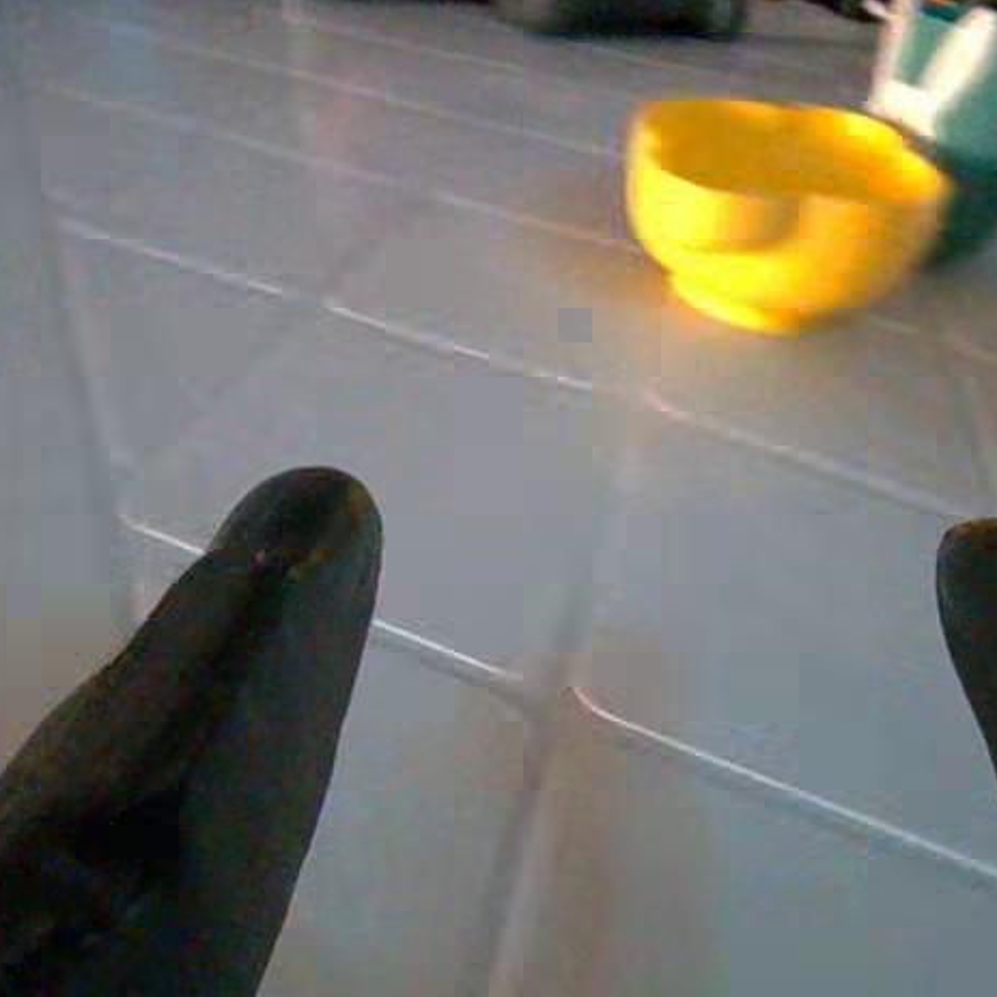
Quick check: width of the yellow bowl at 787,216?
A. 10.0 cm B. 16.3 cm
A.
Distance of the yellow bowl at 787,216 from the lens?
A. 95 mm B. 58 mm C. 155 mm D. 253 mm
D.
